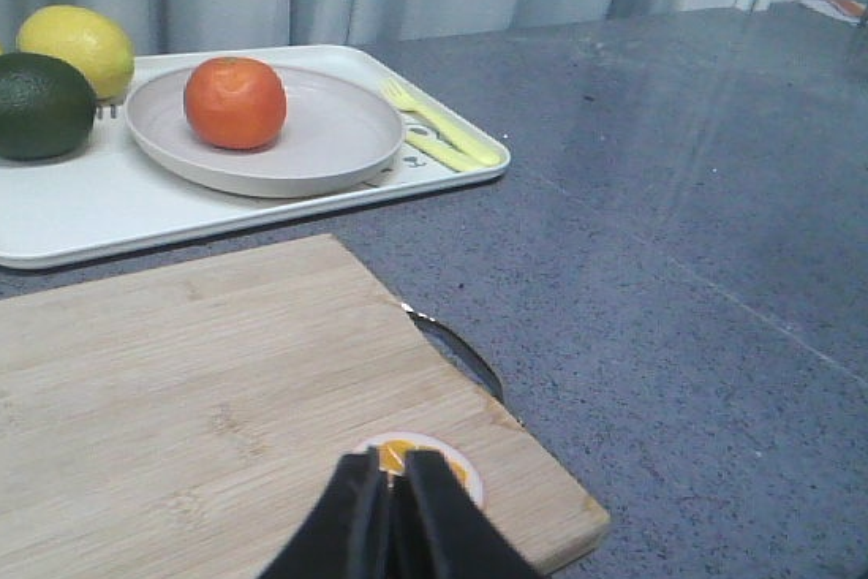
Tell me the width of the orange seen at <236, 97> in the real world. Report lengths in m. Round it. Answer: 0.07 metres
How far does the camera sit from the wooden cutting board? Report lengths in m. Round it. Answer: 0.31 metres
I'd like the distance from the camera to the yellow lemon seen at <81, 37>. Report lengths in m. Round it. Answer: 0.55 metres
